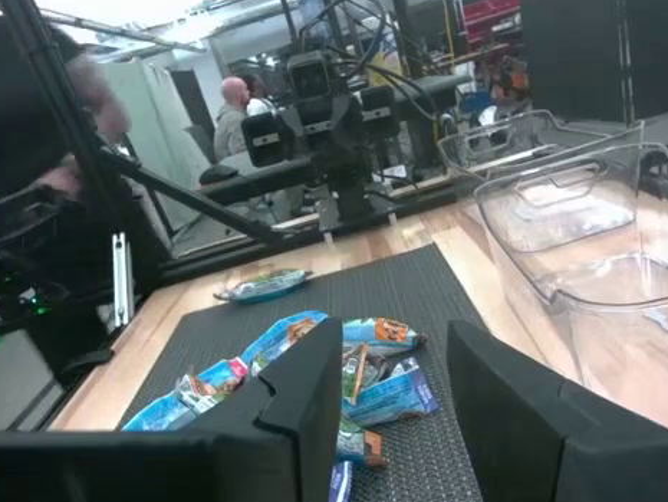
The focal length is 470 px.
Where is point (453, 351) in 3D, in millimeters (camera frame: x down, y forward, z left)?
(22, 100, -26)

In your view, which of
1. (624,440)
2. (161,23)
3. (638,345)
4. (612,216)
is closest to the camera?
(624,440)

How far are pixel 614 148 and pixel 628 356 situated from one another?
0.845 ft

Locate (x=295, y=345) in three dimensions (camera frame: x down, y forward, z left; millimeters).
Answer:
(18, 88, 7)

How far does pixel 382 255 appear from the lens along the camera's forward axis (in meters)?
0.640

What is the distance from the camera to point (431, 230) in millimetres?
664

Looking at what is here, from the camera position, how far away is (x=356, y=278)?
1.950 ft

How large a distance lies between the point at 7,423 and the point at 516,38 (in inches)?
202.70

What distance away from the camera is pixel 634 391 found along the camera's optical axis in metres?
0.301

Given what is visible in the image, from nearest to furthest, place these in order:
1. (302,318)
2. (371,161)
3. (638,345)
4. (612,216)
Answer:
(638,345) < (302,318) < (612,216) < (371,161)

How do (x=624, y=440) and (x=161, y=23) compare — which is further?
(x=161, y=23)

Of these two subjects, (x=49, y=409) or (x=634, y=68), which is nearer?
(x=49, y=409)

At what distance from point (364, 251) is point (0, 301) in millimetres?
614

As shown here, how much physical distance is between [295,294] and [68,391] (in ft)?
0.928

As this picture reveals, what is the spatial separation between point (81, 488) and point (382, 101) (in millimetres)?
573

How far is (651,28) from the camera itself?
3559 mm

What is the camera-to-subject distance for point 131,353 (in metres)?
0.588

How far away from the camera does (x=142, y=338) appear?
0.619 metres

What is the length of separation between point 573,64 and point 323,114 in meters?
4.460

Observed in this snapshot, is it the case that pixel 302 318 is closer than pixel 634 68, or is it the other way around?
pixel 302 318

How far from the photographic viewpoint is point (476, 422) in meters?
0.086

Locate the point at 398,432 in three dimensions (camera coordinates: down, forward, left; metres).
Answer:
(0.130, 0.331, -0.047)

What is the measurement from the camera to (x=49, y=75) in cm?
65.2
